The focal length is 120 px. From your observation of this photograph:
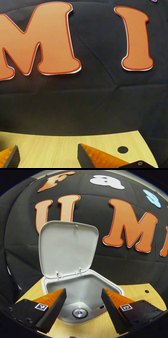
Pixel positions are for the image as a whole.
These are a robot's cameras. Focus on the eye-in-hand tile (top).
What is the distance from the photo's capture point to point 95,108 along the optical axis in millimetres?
488

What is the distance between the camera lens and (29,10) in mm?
302

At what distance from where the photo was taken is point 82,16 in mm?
342

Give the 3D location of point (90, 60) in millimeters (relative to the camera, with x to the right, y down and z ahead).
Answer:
(26, -92, 405)

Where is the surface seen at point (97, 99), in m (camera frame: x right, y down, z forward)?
(0.057, 0.069, 0.472)

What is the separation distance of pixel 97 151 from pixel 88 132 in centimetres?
46.9

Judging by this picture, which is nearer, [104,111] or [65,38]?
[65,38]

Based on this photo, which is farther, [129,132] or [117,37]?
[129,132]

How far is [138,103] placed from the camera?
50.2 cm

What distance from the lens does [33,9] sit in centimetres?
30.3

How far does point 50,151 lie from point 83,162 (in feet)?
1.40

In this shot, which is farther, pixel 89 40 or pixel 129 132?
pixel 129 132

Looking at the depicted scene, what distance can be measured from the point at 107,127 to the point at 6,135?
22.02 inches

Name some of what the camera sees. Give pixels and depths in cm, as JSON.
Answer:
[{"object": "table", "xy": [50, 166], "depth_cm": 35.2}]

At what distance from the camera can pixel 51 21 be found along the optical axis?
33.1 centimetres

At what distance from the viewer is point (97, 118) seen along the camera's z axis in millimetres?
513

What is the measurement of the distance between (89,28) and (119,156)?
1.910ft

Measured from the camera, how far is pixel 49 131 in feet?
1.72
